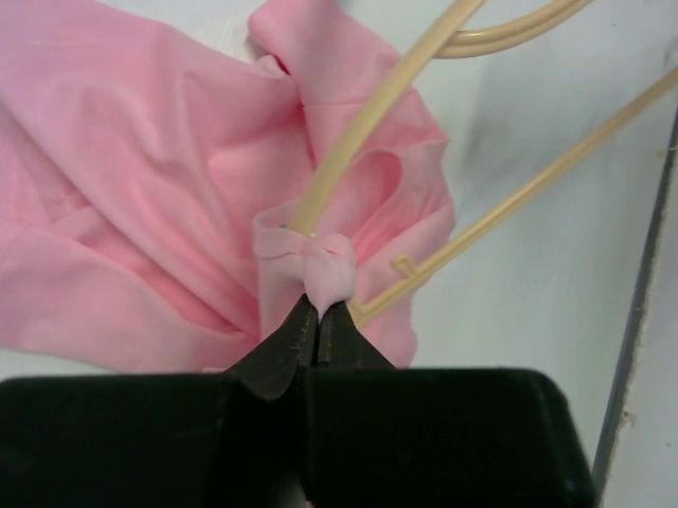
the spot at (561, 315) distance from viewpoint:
14.8 inches.
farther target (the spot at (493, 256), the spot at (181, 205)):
The spot at (493, 256).
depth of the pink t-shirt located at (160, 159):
10.7 inches.
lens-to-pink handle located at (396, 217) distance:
Pink handle not found.
